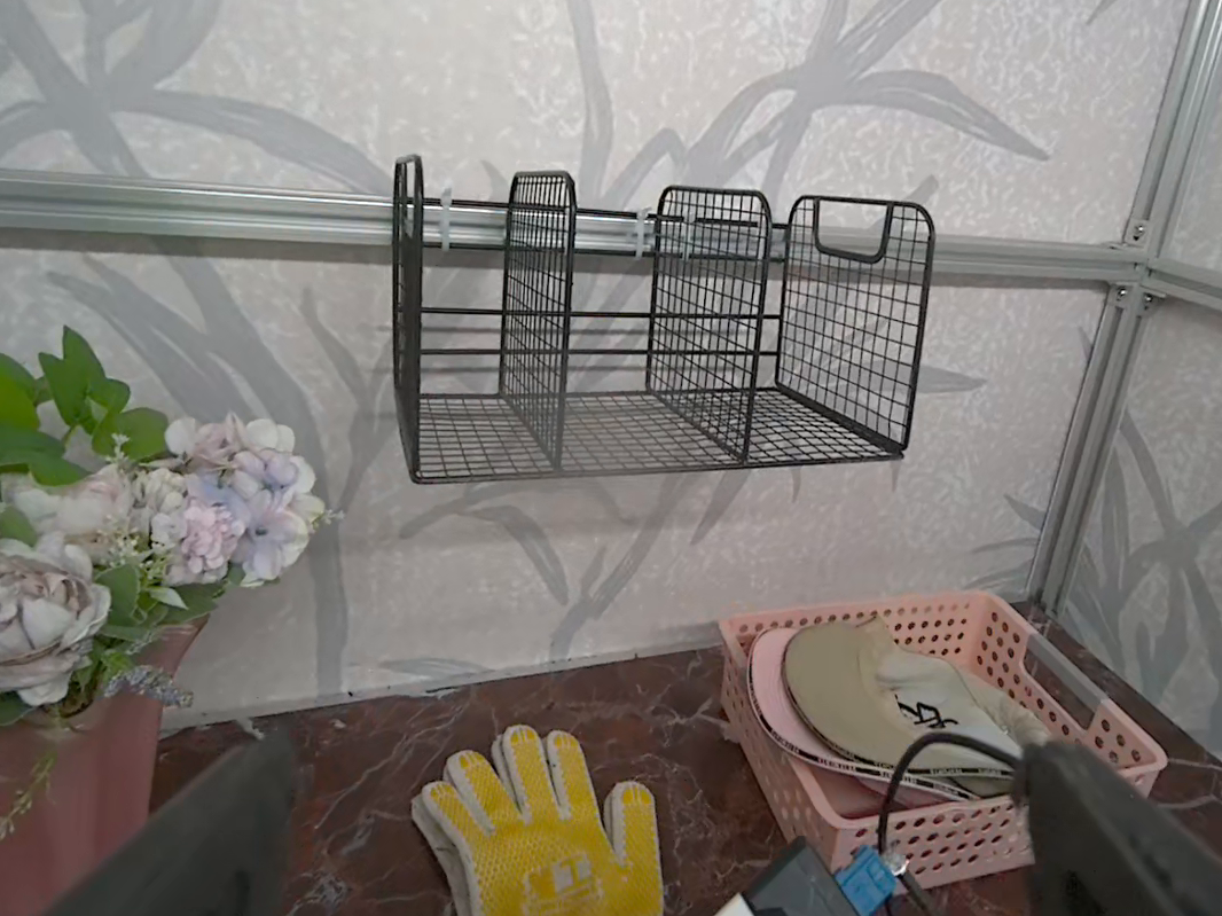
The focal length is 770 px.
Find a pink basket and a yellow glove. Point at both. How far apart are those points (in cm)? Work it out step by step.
Pink basket: pixel (960, 839), depth ≈ 54.0 cm
Yellow glove: pixel (562, 897), depth ≈ 50.1 cm
Gap in the image plane ≈ 27.4 cm
Depth gap = 54.0 - 50.1 = 3.9 cm
Straight-line distance = sqrt(gap in the image plane^2 + depth gap^2) = sqrt(27.4^2 + 3.9^2) = 27.7 cm
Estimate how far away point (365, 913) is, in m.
0.49
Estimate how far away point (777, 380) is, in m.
0.68
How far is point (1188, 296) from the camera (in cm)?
78.6
